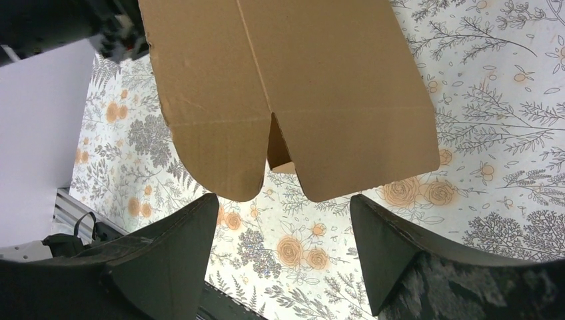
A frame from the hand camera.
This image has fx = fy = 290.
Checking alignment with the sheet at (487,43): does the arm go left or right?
Right
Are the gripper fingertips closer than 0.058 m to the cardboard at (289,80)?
No
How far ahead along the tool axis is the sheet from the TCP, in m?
0.210 m
